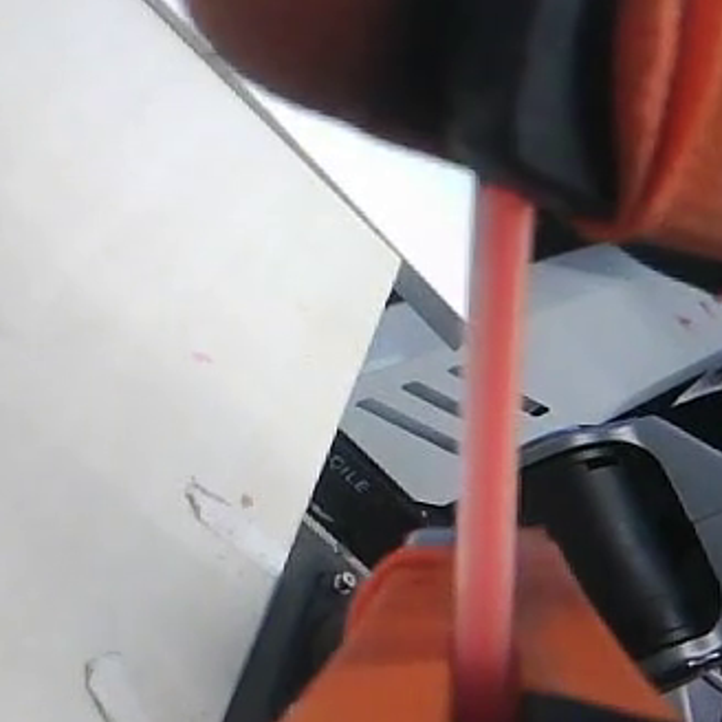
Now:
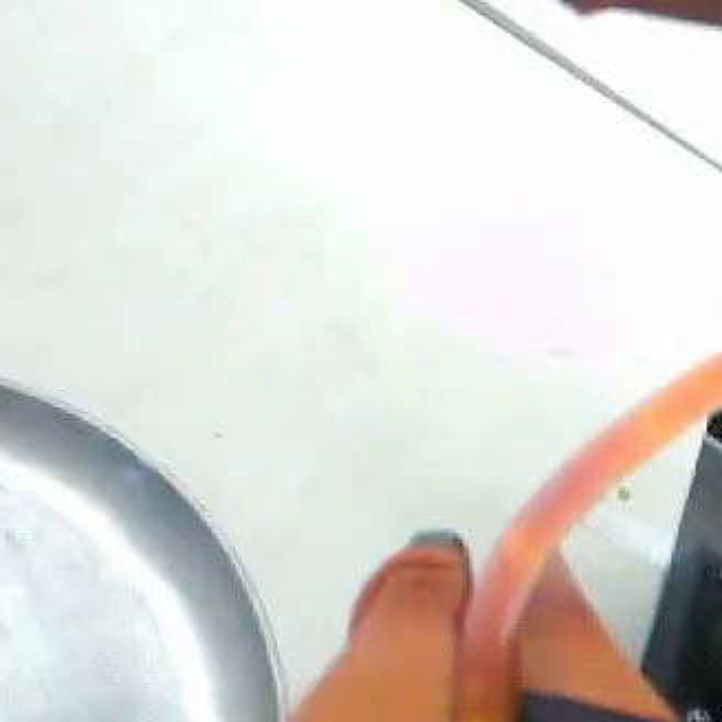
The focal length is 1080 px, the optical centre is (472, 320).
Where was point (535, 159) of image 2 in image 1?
[197, 170]
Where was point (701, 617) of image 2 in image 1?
[309, 621]
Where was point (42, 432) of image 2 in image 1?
out of view
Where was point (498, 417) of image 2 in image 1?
[134, 407]
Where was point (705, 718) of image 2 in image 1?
hidden
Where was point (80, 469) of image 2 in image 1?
out of view
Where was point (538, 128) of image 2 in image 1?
[202, 142]
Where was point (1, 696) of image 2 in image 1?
out of view
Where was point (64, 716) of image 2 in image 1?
out of view
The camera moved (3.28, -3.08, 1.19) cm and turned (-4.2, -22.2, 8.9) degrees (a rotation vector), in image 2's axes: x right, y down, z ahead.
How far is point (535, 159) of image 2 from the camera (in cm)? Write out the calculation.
In image 1: (197, 170)
Lens distortion: small
Without the rotation = (197, 170) rotated by (4.2, 22.2, -8.9) degrees = (594, 104)
Parallax in x = 594 − 535 = 59 px
Pixels from centre = 594 − 472 = 122 px
Depth = (focal length × move right − pixels from centre × move ahead) / parallax = (1080 × 3.28 − 122 × 1.19) / 59 = (3542.4 − 145.18) / 59 = 3397.22 / 59 = 57.6 cm
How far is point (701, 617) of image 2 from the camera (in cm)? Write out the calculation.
In image 1: (309, 621)
Lens distortion: small
Without the rotation = (309, 621) rotated by (4.2, 22.2, -8.9) degrees = (775, 532)
Parallax in y = 532 − 617 = -85 px
Pixels from centre = 532 − 320 = 212 px
Depth = (focal length × move down − pixels from centre × move ahead) / parallax = (1080 × (-3.08) − 212 × 1.19) / (-85) = (-3326.4 − 252.28) / (-85) = -3578.68 / (-85) = 42.1 cm
